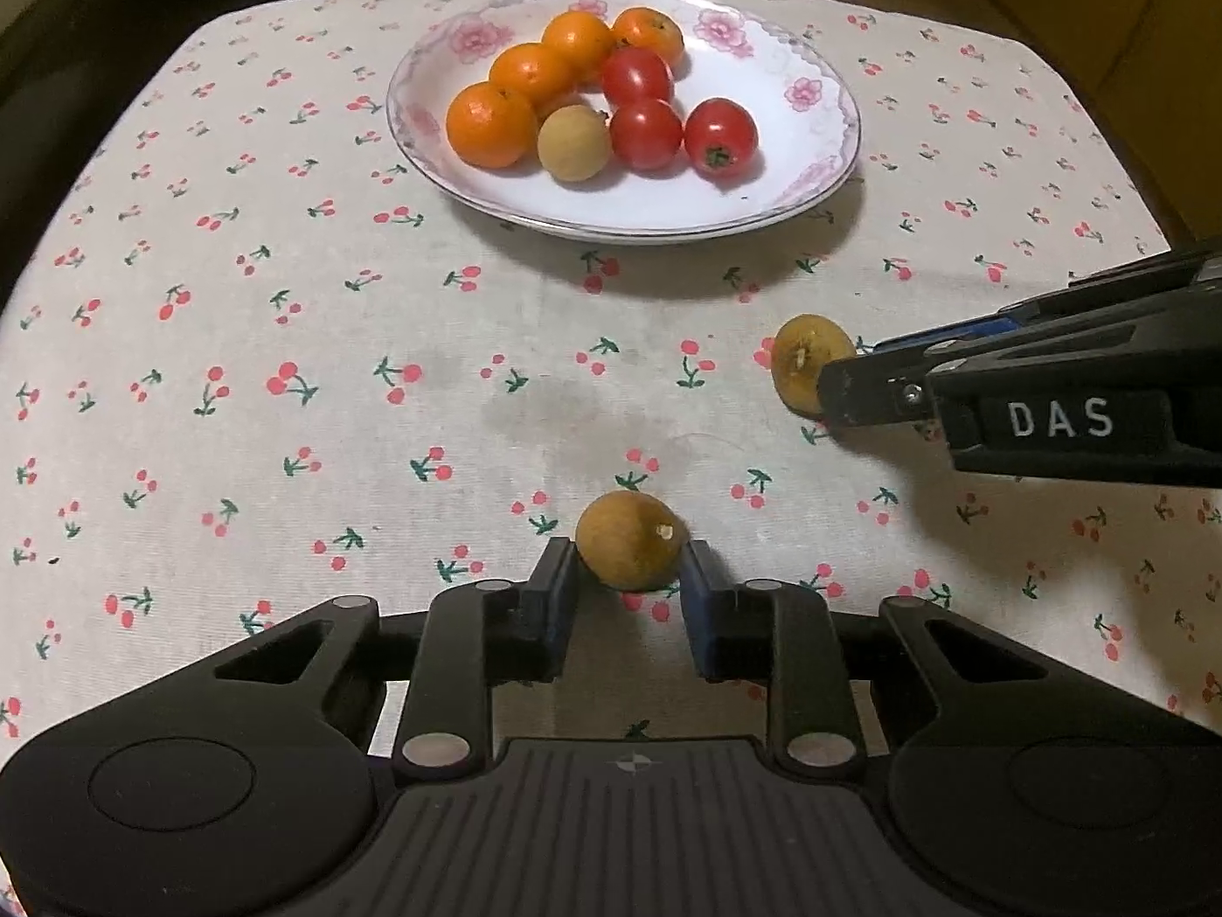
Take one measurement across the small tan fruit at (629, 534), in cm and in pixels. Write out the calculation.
Real size ~ 2.4 cm
Endpoints: (612, 587), (644, 494)
Size in the image = sqrt((644 - 612)**2 + (587 - 494)**2) = 98 px
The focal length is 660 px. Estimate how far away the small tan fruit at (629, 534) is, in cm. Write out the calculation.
Distance from the camera = focal length * real size / size in the image = 660 * 2.4 / 98 = 16.2 cm
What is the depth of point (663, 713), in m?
0.16
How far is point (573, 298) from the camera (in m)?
0.22
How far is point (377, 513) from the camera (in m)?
0.18
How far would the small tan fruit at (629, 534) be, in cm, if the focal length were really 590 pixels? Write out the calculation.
Distance from the camera = focal length * real size / size in the image = 590 * 2.4 / 98 = 14.4 cm
